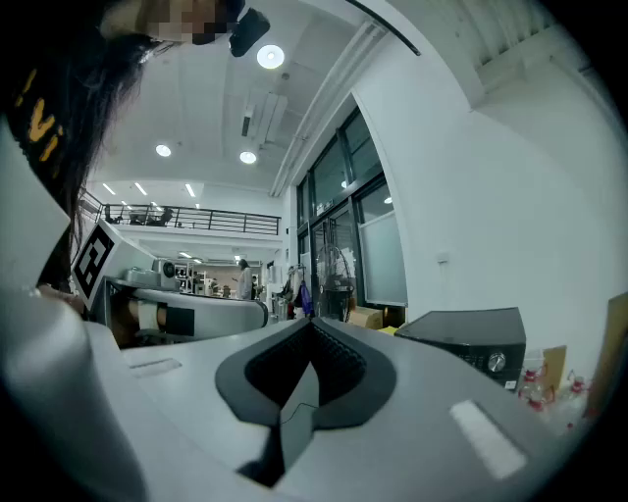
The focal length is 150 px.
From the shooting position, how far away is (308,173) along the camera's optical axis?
4.307 meters

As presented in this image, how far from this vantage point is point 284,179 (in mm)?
4935

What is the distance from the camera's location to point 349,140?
9.138 feet

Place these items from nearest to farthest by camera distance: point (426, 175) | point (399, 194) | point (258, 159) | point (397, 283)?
point (426, 175) → point (399, 194) → point (397, 283) → point (258, 159)

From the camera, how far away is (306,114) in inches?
107.75

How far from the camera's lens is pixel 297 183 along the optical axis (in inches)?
195.74

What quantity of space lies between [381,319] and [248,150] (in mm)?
5338

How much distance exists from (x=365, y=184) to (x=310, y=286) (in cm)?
264.0

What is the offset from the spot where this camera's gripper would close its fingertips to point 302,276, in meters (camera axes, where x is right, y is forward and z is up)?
(-0.217, 3.425, -0.686)

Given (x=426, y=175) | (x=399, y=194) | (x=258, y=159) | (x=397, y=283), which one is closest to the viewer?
(x=426, y=175)

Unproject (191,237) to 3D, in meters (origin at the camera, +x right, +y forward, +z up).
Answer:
(-3.902, 4.046, 0.283)

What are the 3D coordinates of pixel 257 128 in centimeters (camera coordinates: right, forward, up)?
(-151.9, 336.8, 329.4)

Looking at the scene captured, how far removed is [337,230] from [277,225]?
10.475 feet

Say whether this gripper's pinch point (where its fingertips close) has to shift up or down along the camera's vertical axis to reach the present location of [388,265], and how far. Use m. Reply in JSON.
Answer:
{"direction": "down", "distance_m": 0.202}

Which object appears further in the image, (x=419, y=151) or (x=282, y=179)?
(x=282, y=179)

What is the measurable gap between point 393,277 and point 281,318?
292.0 centimetres

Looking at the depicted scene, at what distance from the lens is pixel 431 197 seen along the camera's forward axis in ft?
3.571

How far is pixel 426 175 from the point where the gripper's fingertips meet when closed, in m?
1.645

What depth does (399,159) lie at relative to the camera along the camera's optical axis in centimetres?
135.7

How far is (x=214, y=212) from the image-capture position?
4624 millimetres

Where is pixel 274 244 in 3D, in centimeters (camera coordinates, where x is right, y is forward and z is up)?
(-136.5, 526.8, 6.7)

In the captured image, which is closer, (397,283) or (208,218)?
(397,283)

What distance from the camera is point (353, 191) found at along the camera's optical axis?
2383mm

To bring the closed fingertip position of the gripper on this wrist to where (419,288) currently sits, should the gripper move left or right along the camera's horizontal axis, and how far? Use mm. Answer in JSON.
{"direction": "right", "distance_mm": 992}

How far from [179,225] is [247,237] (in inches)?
97.71

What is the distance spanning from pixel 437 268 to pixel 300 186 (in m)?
4.775
